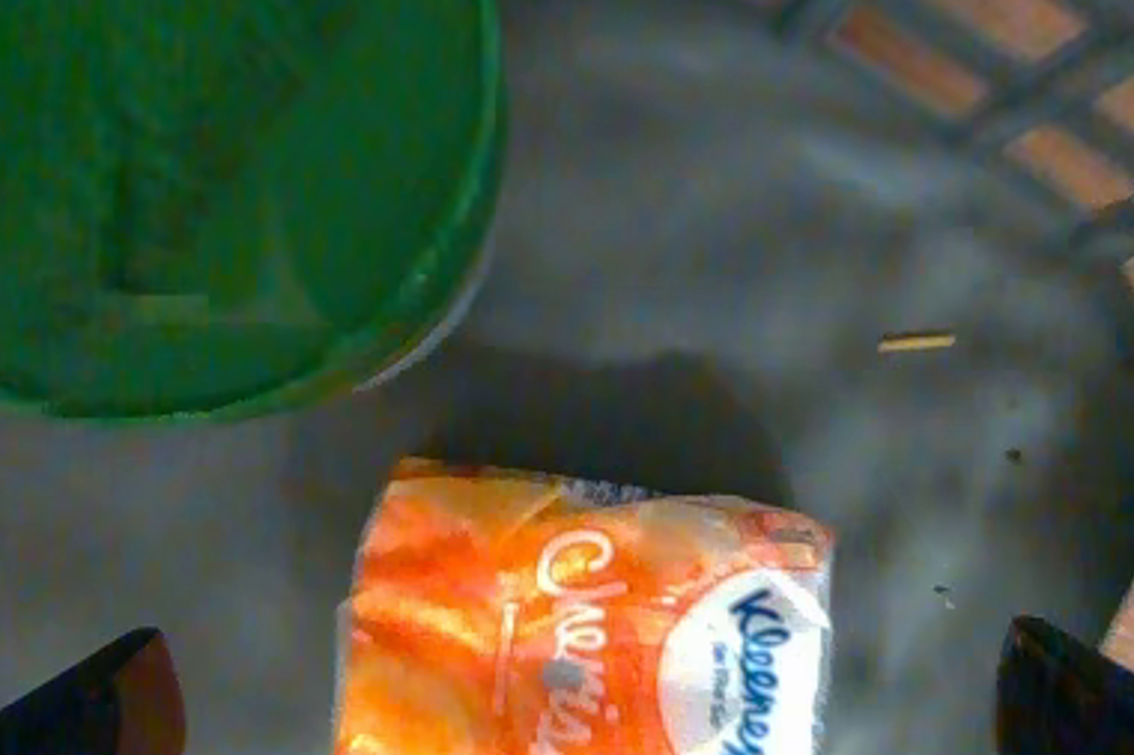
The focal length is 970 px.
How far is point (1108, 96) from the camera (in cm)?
13.6
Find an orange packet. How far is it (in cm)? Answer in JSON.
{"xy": [586, 619], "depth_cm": 14.6}
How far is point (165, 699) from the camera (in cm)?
9.3
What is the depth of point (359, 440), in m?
0.168
